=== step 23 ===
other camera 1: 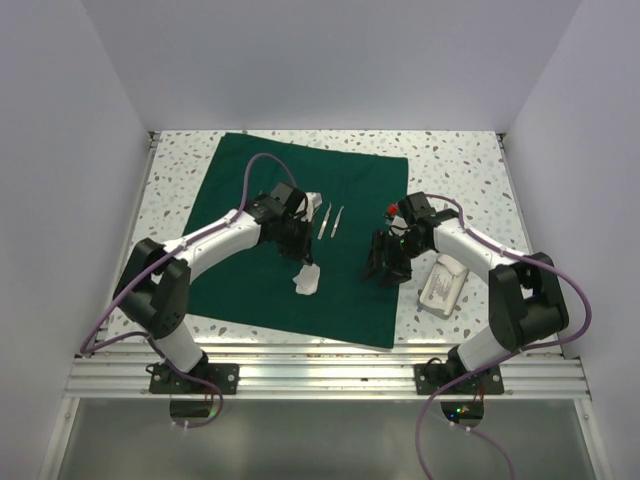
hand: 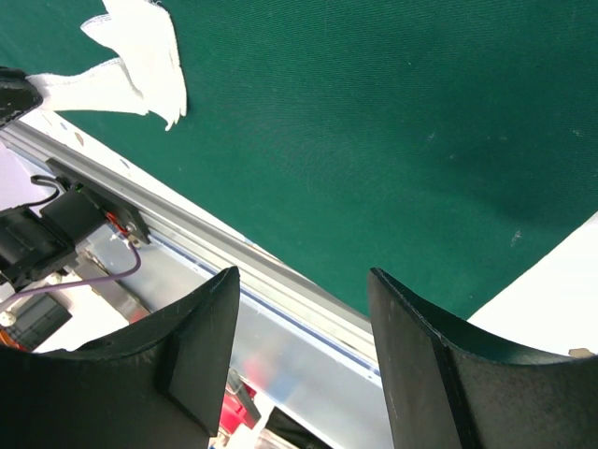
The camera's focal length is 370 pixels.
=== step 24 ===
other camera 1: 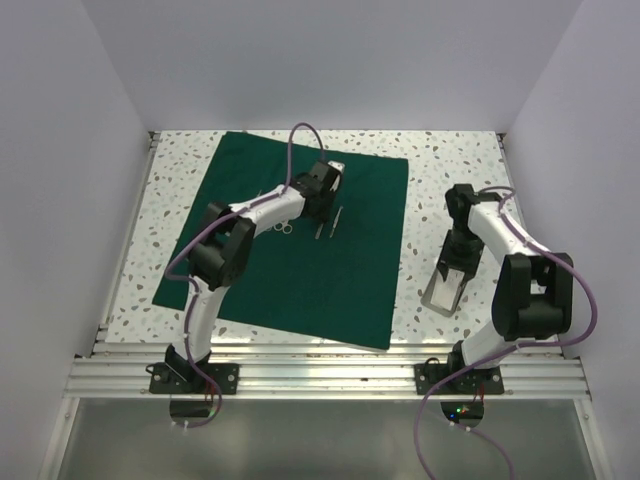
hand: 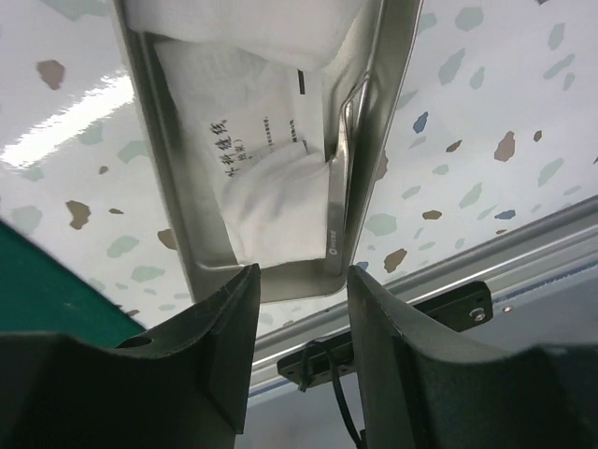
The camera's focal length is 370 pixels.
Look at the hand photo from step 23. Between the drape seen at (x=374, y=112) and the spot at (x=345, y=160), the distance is 3 centimeters.
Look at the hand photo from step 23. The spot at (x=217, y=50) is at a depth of 19 centimeters.
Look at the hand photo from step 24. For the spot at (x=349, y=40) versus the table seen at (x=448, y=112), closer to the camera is the spot at (x=349, y=40).
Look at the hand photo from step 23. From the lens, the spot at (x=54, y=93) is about 17 centimeters away.
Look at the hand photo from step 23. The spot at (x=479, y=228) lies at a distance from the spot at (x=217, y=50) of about 15 centimeters.
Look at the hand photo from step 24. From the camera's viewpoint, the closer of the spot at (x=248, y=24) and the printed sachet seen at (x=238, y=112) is the spot at (x=248, y=24).
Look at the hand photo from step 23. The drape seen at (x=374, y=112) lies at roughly 16 centimeters from the camera.
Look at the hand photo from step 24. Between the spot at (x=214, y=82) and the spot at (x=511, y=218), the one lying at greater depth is the spot at (x=511, y=218).
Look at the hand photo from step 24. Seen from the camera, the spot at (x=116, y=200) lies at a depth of 17 centimeters.
